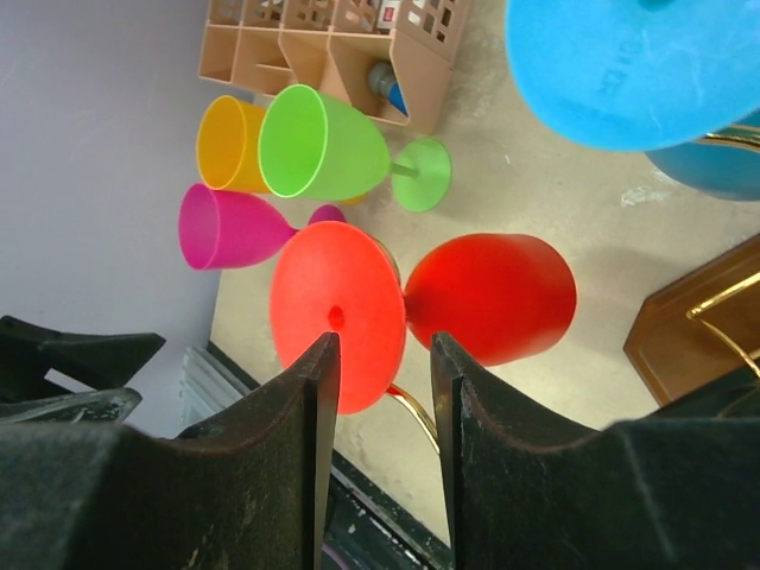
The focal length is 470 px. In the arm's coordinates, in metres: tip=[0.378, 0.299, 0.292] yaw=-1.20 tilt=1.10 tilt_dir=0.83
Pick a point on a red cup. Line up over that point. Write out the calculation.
Red cup: at (494, 290)
Spot straight below the gripper: (518, 327)
Gap right in the picture ≈ -0.007 m
Gap up in the picture ≈ 0.018 m
Picture right, in the arm's axes = (cos(yaw), sin(yaw)) = (cos(-1.20), sin(-1.20)) = (0.362, -0.932)
Picture up, in the arm's axes = (-sin(yaw), cos(yaw)) = (0.932, 0.362)
Move = gap right × picture right + gap up × picture up = -0.007 × (0.362, -0.932) + 0.018 × (0.932, 0.362) = (0.014, 0.013) m
New position = tip + move = (0.378, 0.299) + (0.014, 0.013) = (0.392, 0.312) m
Length of the move = √(0.014² + 0.013²) = 0.019 m
Lined up to begin with (within 0.02 m)? 0.019 < 0.02, so yes
